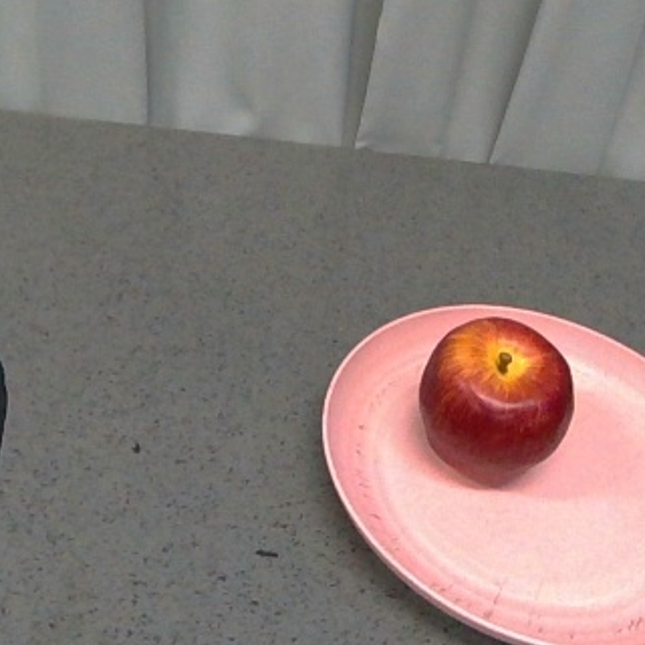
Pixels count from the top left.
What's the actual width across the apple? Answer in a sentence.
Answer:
I'd say 7.7 centimetres.
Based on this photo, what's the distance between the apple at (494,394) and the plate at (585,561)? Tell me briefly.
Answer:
approx 9.5 centimetres
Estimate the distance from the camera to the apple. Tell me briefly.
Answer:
40.2 centimetres.
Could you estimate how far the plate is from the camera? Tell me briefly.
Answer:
39.9 centimetres or so.
